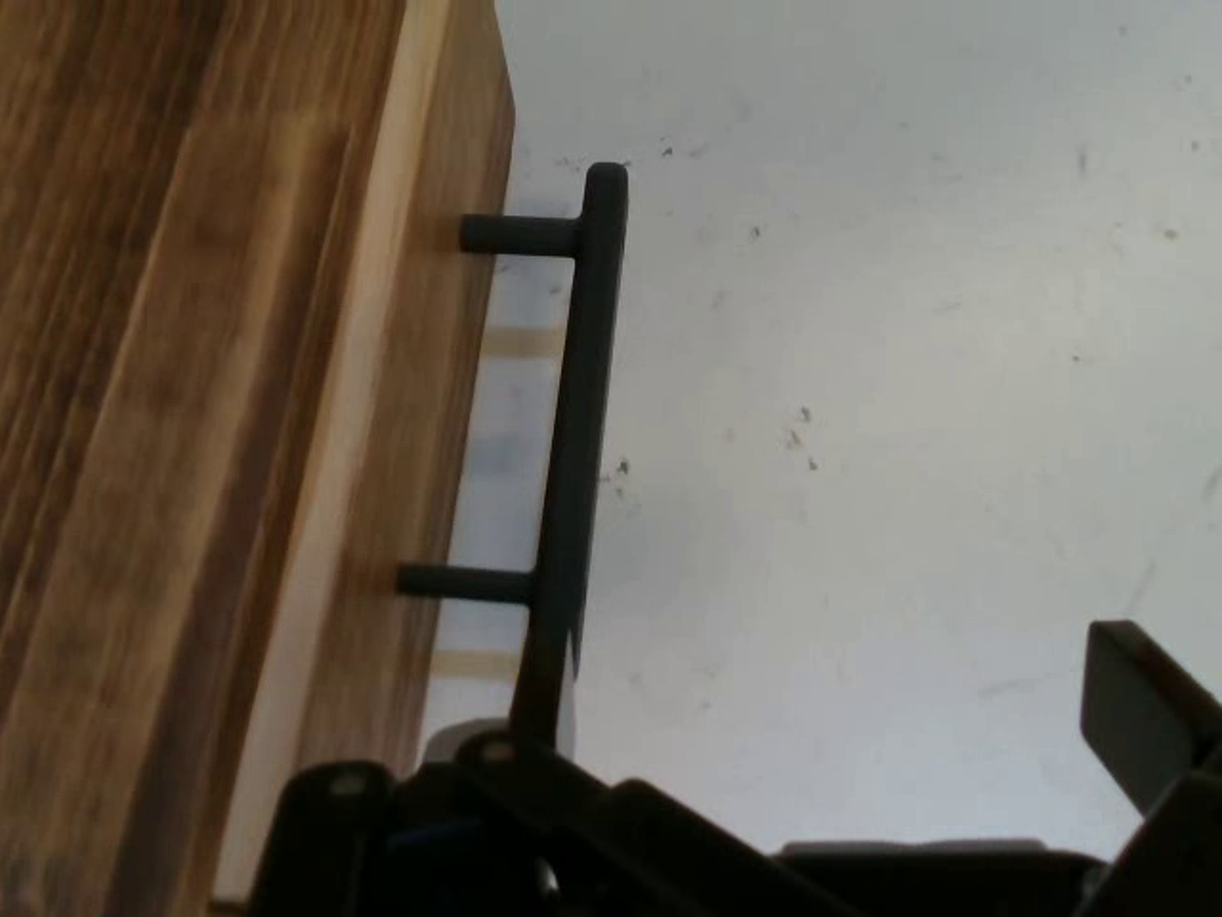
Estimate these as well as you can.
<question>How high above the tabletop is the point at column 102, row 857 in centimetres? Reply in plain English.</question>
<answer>It's 13.6 cm up.</answer>
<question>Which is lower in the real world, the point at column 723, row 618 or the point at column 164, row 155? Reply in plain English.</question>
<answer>The point at column 723, row 618 is lower.</answer>
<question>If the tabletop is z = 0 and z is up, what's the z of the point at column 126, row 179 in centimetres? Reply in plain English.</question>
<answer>It's 14.1 cm up.</answer>
